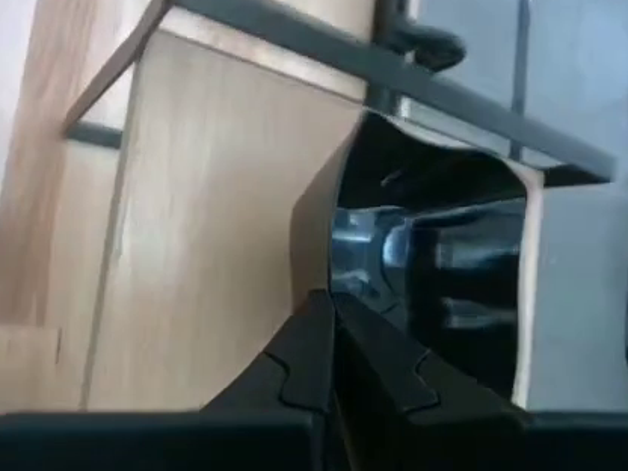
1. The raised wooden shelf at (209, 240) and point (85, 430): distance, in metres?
0.116 m.
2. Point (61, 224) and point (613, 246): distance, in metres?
2.424 m.
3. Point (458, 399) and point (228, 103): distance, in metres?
0.118 m.
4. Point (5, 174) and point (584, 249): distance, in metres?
2.244 m.
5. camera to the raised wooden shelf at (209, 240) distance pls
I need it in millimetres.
149 mm.
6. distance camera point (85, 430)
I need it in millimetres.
34 mm.
